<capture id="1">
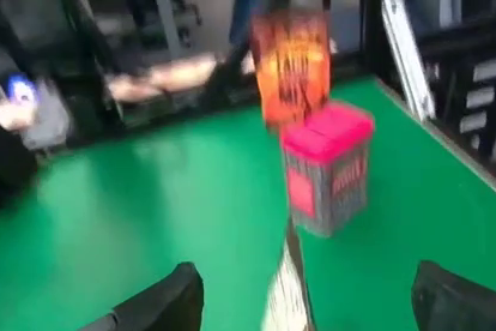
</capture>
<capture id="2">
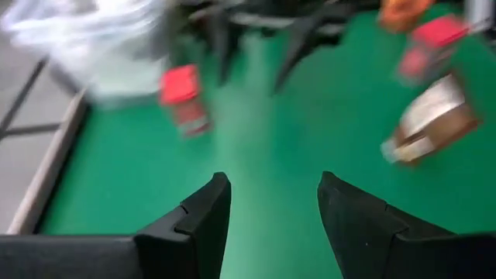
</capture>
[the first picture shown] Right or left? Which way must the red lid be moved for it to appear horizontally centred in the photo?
Left
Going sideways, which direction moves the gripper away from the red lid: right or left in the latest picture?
Left
